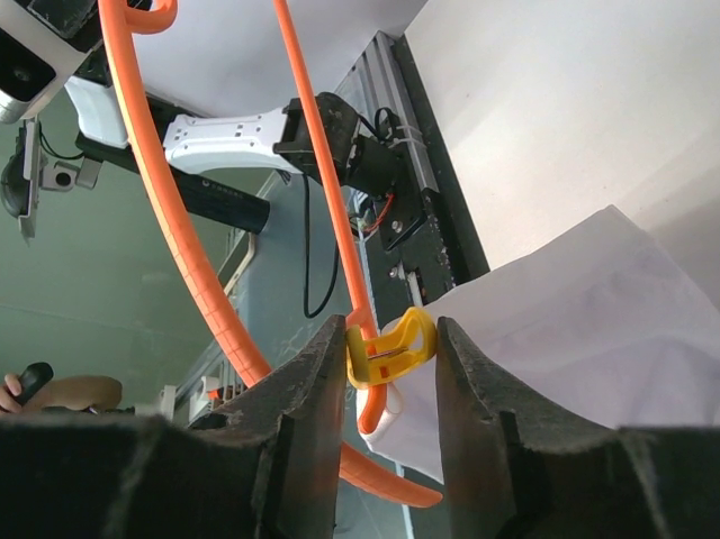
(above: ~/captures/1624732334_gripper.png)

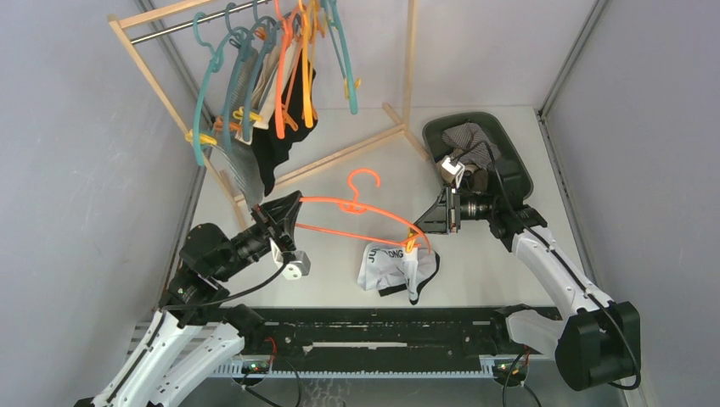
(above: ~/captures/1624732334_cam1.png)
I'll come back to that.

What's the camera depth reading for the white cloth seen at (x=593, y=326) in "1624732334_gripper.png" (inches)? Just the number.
8.5
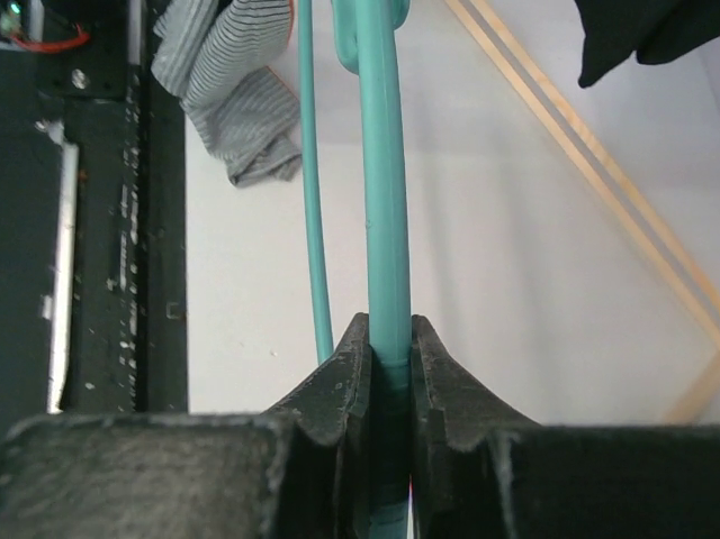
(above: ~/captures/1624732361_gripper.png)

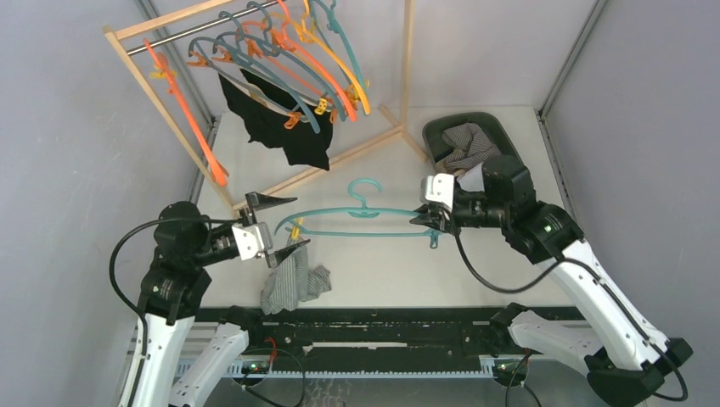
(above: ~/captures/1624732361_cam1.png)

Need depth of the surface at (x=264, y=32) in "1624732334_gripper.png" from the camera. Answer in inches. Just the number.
29.8
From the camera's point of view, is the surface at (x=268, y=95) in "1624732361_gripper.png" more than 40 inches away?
No.
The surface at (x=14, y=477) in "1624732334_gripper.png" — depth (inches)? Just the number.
1.4
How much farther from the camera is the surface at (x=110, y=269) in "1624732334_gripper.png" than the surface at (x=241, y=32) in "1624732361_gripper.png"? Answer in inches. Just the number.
53.8
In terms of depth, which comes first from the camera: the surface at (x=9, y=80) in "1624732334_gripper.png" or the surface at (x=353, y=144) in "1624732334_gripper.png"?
surface at (x=9, y=80) in "1624732334_gripper.png"
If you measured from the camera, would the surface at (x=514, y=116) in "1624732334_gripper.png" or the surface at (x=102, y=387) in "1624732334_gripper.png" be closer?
surface at (x=514, y=116) in "1624732334_gripper.png"
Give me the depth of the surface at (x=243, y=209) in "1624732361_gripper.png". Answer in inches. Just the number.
18.3
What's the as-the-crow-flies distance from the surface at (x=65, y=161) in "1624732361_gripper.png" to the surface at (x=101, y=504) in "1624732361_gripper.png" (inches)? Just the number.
19.1
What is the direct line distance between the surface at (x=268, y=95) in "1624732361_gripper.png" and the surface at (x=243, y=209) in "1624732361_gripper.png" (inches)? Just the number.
4.4
